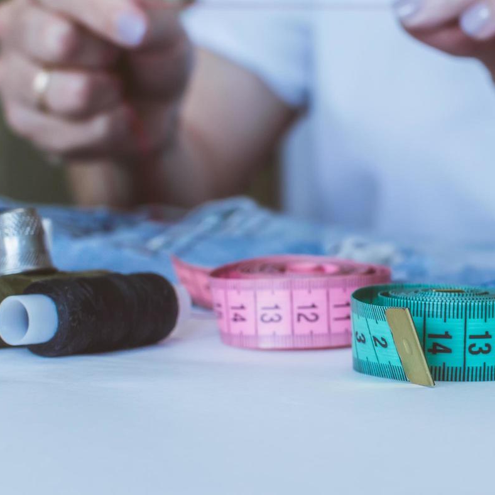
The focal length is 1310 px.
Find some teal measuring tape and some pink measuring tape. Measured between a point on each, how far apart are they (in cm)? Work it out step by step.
Teal measuring tape: pixel (438, 332), depth ≈ 33.9 cm
Pink measuring tape: pixel (281, 299), depth ≈ 37.6 cm
Offset in the image plane ≈ 4.4 cm
Depth offset = 37.6 − 33.9 = 3.7 cm
Distance = √(offset in the image plane² + depth offset²) = √(4.4² + 3.7²) = 5.7 cm
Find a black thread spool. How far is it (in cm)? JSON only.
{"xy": [92, 313], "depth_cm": 35.2}
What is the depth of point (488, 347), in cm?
33.9
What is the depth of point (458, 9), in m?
0.500
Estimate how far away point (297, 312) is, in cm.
37.7
